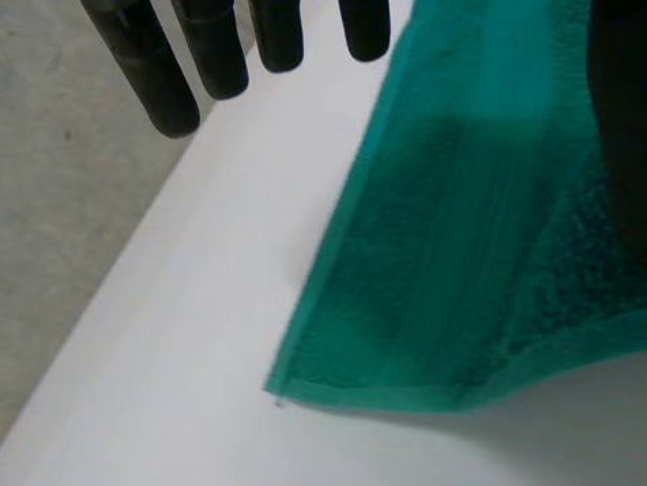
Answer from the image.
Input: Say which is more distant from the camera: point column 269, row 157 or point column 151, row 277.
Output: Point column 151, row 277.
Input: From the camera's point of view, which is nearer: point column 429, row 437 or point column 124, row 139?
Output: Point column 429, row 437.
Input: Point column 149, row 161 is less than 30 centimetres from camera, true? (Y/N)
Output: N.
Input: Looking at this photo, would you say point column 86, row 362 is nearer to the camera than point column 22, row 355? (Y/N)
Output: Y.
